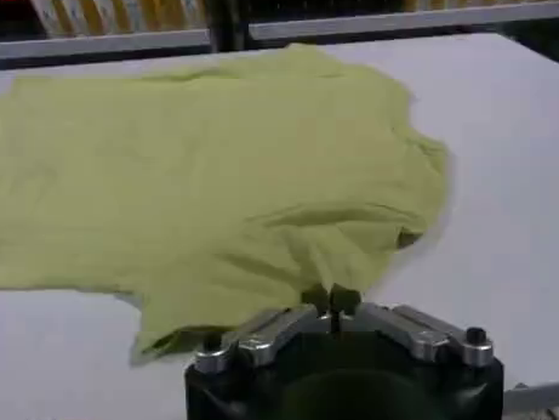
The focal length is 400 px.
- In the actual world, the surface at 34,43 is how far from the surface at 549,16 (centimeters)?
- ~141.1 centimeters
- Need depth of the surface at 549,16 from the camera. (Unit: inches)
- Approximately 41.7 inches.
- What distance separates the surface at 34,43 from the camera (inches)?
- That's 44.1 inches.
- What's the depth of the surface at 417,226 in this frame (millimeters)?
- Estimated at 268 millimeters.
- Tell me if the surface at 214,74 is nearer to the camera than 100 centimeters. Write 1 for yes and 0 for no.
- 1
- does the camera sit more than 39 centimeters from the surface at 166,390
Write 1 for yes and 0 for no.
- 0
